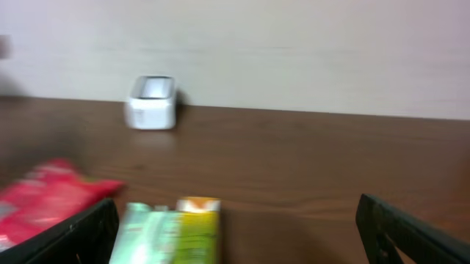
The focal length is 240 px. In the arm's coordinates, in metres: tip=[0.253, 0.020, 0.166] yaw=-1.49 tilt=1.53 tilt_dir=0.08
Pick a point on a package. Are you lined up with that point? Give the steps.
Package: pixel (51, 195)
Where the gripper would land if lowered straight down: below the picture
Gap right in the picture ≈ -0.220 m
Gap up in the picture ≈ 0.148 m
Picture right, in the arm's axes = (cos(yaw), sin(yaw)) = (cos(-1.49), sin(-1.49)) = (0.081, -0.997)
Picture up, in the arm's axes = (-sin(yaw), cos(yaw)) = (0.997, 0.081)
Move = gap right · picture right + gap up · picture up = -0.220 · (0.081, -0.997) + 0.148 · (0.997, 0.081) = (0.130, 0.231) m
New position = tip + move = (0.253, 0.020) + (0.130, 0.231) = (0.383, 0.251) m
Length of the move = √(0.130² + 0.231²) = 0.265 m
Lined up (within 0.02 m)? 0.265 ≥ 0.02, so no
